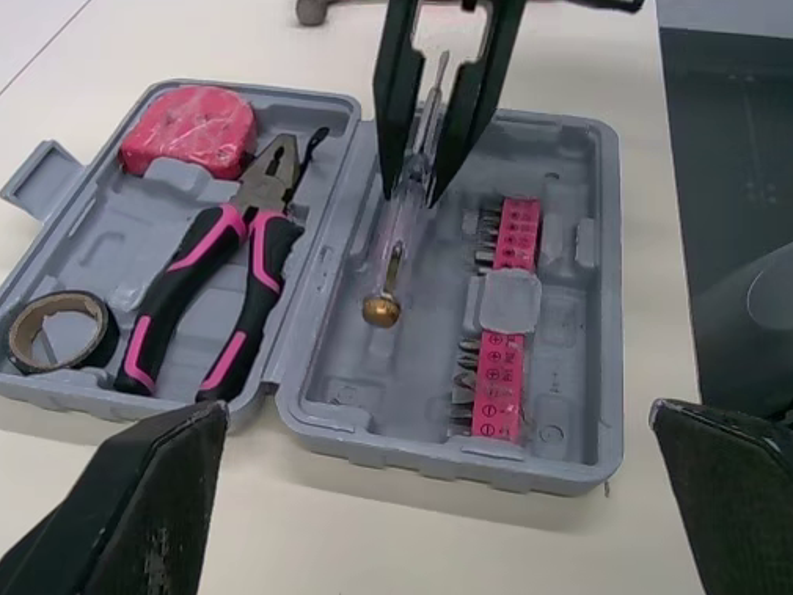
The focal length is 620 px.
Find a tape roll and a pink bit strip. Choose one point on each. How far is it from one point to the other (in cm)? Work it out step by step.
Tape roll: pixel (95, 355), depth ≈ 23.6 cm
Pink bit strip: pixel (503, 350), depth ≈ 22.9 cm
Gap in the image plane ≈ 15.5 cm
Depth gap = 23.6 − 22.9 = 0.7 cm
Straight-line distance = √(gap in the image plane² + depth gap²) = √(15.5² + 0.7²) = 15.5 cm
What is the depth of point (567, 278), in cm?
25.9
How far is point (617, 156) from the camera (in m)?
0.286
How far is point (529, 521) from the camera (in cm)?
21.5
